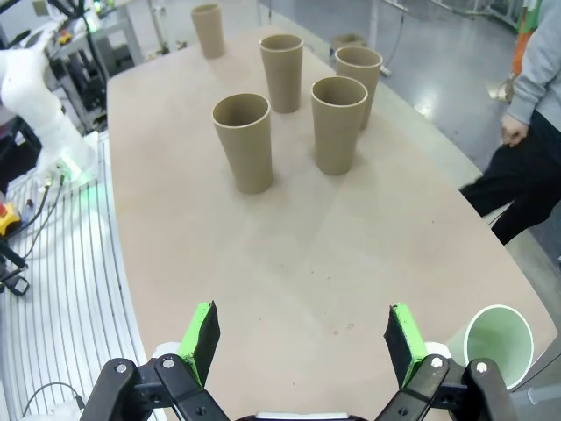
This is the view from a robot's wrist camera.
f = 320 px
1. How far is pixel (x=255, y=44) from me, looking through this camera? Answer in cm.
89.9
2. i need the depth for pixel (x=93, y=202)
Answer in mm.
772
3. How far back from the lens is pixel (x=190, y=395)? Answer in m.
0.073
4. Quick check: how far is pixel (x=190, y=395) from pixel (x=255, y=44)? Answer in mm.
1027
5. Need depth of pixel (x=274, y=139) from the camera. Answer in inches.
25.1
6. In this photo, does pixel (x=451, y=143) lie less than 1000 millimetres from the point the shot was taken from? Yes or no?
No
